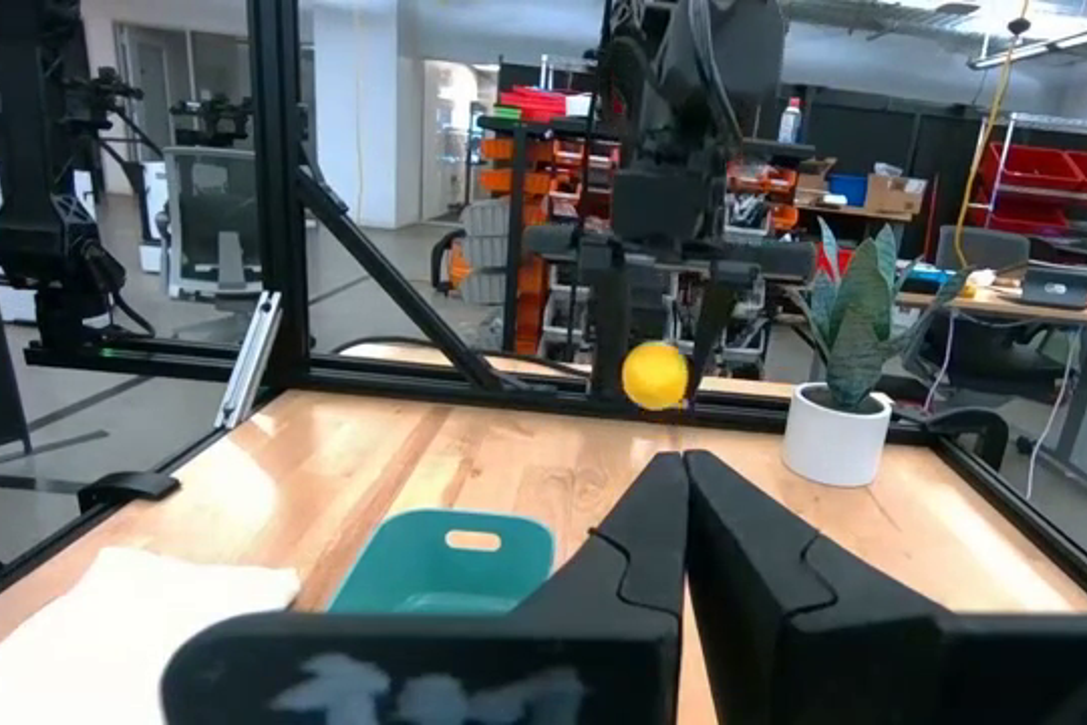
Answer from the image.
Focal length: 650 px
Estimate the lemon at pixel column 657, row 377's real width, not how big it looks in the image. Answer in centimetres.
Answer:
4.1
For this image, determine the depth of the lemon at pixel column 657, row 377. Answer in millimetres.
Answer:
398
